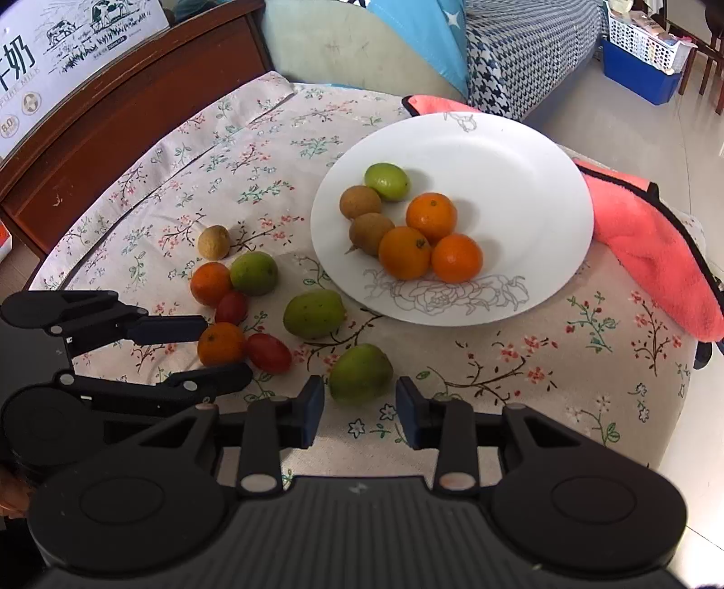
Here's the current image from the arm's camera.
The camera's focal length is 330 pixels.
Find a green egg-shaped fruit. Give the pixel, then the depth in cm.
=> column 360, row 374, 16 cm
Depth reading at the spot at column 212, row 192 (cm)? No need to be exact.
=> 31 cm from the camera.
